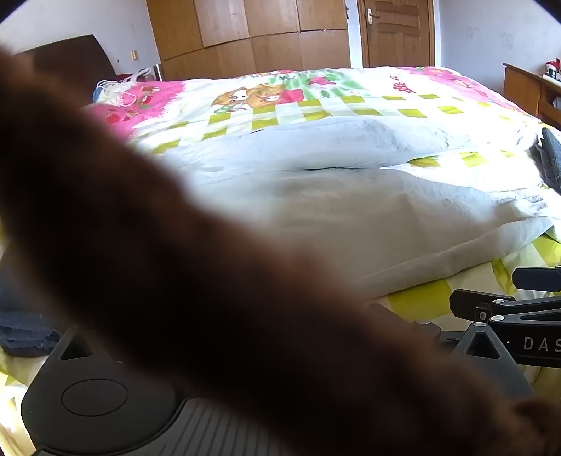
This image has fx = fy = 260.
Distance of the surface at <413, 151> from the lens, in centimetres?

35.1 centimetres

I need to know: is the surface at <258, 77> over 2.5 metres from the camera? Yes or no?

No

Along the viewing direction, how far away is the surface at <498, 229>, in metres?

0.186 metres

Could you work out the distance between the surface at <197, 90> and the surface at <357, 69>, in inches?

28.2 inches

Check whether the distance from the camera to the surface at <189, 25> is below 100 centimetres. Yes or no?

No

